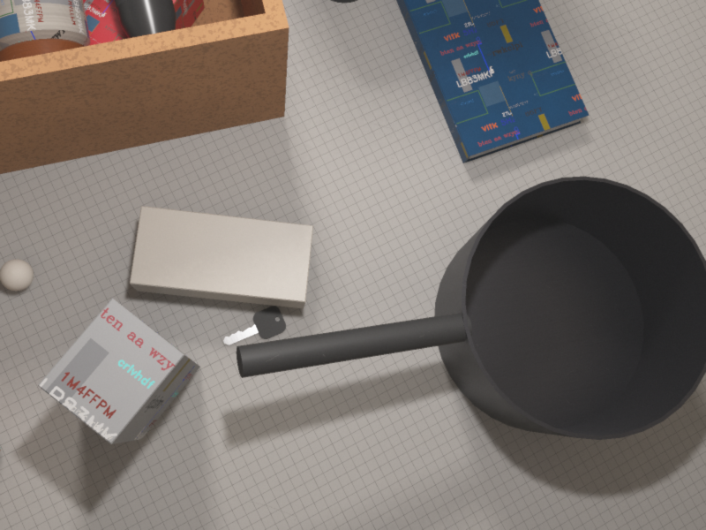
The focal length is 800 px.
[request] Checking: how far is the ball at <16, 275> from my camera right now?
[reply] about 25.6 in
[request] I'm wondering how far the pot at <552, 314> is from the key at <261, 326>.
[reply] about 10.2 in
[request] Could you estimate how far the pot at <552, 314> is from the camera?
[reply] about 28.0 in
